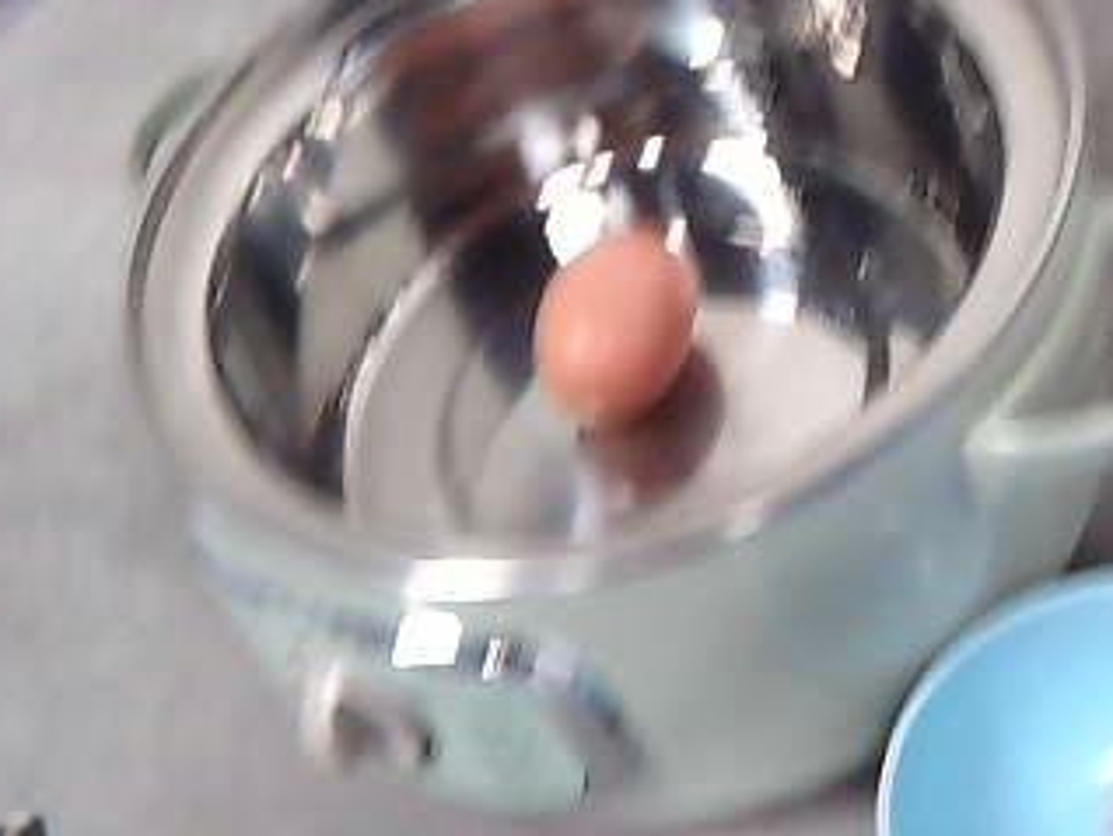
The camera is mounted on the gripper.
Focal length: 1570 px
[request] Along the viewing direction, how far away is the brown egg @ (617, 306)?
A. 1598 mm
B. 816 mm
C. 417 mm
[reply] C
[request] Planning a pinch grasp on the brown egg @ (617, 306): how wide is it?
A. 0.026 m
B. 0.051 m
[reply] B
